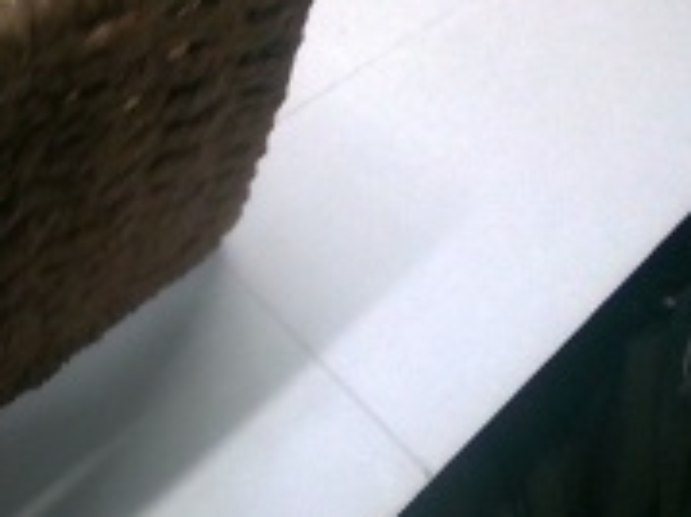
The spot at pixel (106,163) — depth in millimeters? A rough figure will do. Answer in JSON.
Answer: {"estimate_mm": 144}
Which is the closer of the two, the basket wall near (40,194) or the spot at pixel (63,302)? Answer in JSON.
Answer: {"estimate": "basket wall near (40,194)"}
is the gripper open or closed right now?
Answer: I can't tell, since no gripper fingers can be clearly made out in this photo.
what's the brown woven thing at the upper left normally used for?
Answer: It looks like a woven basket, which is normally used for storing or carrying things.
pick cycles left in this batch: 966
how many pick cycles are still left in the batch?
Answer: There are 966 pick cycles left in the batch.
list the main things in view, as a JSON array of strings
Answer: ["brown woven basket-like object", "white surface with thin seam lines", "dark area at lower right"]
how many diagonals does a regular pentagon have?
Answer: A regular pentagon has five diagonals.
